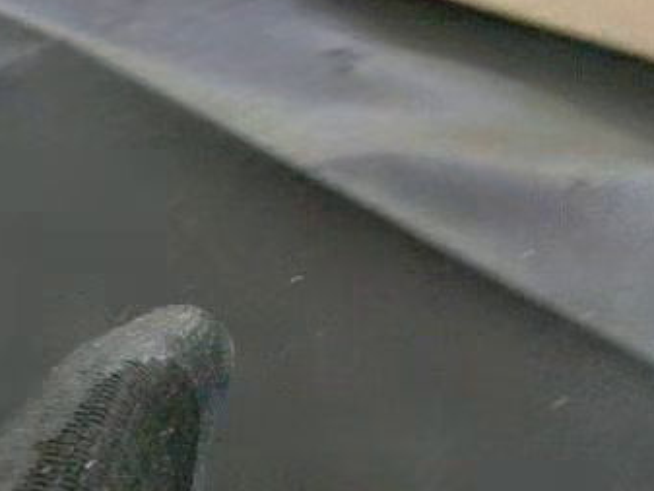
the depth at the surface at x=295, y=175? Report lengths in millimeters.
213 mm.

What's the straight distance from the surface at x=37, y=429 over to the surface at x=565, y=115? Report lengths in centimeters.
18 cm.

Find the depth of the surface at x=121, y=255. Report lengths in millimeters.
205 mm.

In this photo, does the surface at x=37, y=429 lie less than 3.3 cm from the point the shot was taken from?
No.

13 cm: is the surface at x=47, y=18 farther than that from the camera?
Yes.

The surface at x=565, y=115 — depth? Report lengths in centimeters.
22 cm.

